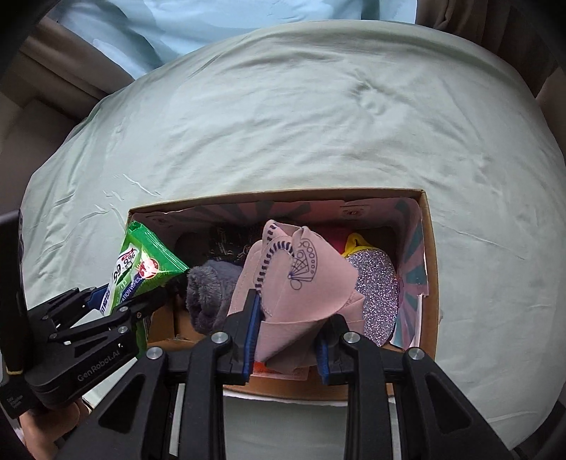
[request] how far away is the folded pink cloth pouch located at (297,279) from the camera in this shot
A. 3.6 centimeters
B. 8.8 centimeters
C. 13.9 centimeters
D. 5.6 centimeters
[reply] B
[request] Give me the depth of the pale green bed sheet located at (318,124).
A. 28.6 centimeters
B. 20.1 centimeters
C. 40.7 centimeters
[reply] A
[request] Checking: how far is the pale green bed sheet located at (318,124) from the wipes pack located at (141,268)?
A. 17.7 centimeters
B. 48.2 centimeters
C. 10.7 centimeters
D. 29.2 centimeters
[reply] D
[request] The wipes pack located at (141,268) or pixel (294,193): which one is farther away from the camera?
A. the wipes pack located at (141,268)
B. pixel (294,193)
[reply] B
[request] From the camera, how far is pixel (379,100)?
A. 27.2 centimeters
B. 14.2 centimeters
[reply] A
